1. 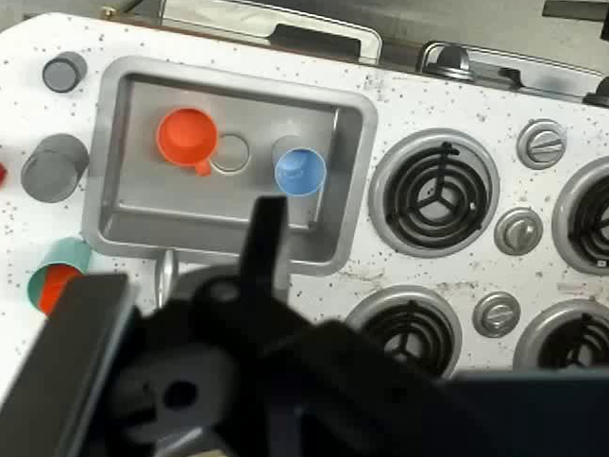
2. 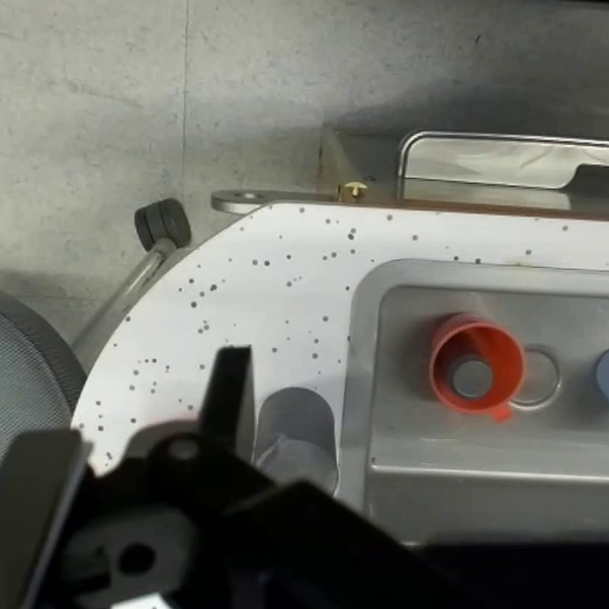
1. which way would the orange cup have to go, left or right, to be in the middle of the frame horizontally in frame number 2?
Left.
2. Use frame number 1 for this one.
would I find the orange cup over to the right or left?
Left.
